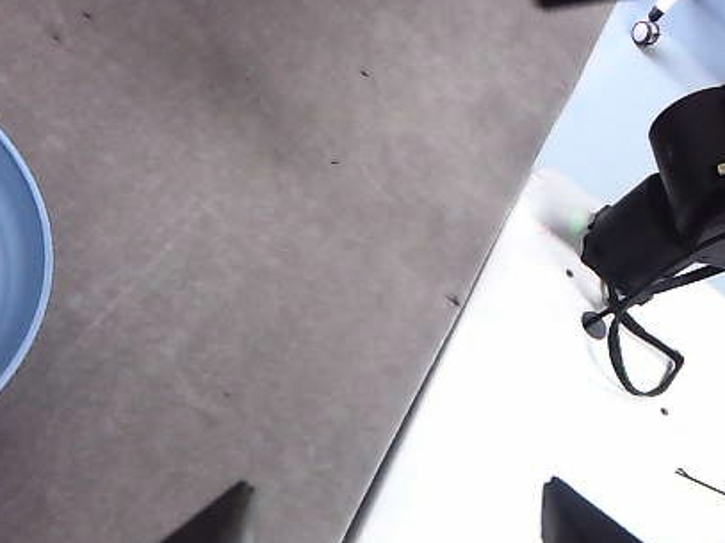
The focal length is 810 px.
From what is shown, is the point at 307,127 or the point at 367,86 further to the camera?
the point at 367,86

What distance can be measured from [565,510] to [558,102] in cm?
54.6

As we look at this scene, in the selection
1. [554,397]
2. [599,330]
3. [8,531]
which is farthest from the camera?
[599,330]

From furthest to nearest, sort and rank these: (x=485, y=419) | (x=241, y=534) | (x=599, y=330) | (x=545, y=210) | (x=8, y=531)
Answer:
(x=545, y=210) > (x=599, y=330) > (x=485, y=419) > (x=8, y=531) > (x=241, y=534)

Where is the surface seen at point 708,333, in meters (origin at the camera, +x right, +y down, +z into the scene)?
(0.247, 0.045, 0.567)

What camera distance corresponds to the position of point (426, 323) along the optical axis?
45.1 cm

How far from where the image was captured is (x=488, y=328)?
1.544 ft

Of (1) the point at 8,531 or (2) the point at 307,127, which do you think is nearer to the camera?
(1) the point at 8,531

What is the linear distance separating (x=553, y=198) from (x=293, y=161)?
0.20 meters

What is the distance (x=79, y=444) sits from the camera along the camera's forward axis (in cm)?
33.5

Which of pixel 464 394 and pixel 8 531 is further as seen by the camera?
pixel 464 394

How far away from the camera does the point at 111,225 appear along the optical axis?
0.39 m

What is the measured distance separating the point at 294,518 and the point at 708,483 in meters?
0.28

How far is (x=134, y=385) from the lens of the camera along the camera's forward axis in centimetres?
35.7

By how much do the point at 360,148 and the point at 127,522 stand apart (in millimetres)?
257

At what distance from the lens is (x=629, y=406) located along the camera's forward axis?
0.49m

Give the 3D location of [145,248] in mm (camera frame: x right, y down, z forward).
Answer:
(-103, -11, 391)

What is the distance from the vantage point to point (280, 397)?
0.39 m

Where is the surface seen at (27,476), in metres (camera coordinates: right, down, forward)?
(-0.130, 0.080, 0.320)

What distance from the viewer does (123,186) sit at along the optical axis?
40.2 cm

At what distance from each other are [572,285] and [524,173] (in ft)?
0.28

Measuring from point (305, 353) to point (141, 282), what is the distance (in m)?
0.09

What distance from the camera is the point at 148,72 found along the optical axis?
44.1 centimetres
